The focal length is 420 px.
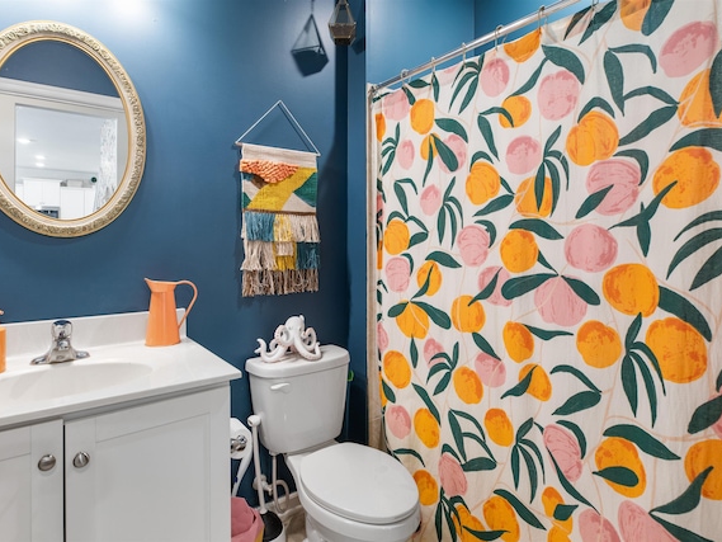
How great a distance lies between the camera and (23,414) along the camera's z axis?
852 millimetres

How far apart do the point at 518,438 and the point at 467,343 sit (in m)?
0.31

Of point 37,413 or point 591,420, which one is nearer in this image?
point 37,413

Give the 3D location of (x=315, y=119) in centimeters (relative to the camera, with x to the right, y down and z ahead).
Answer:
(-20, -67, 186)

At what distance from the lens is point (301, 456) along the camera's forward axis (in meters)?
1.64

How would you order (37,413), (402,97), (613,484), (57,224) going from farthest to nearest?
(402,97)
(57,224)
(613,484)
(37,413)

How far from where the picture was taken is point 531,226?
4.01 feet

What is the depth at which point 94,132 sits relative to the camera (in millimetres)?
1357

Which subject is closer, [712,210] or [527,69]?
[712,210]

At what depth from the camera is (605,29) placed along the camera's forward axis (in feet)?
3.49

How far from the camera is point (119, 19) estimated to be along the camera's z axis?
1.37 metres

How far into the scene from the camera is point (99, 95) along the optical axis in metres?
1.35

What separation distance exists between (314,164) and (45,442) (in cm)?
135

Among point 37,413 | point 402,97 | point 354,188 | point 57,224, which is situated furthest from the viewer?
point 354,188

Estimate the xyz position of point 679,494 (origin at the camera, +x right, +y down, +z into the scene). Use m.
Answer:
(0.71, 0.50, 0.97)

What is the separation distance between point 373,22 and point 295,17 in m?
0.34

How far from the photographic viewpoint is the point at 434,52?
205 centimetres

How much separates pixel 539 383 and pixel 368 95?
4.31 ft

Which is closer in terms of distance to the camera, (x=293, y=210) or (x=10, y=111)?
(x=10, y=111)

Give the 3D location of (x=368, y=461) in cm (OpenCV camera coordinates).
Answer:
(3, 69, 152)

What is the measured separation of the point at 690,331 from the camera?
37.3 inches

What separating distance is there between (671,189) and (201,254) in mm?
1438

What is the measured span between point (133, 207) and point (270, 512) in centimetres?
128
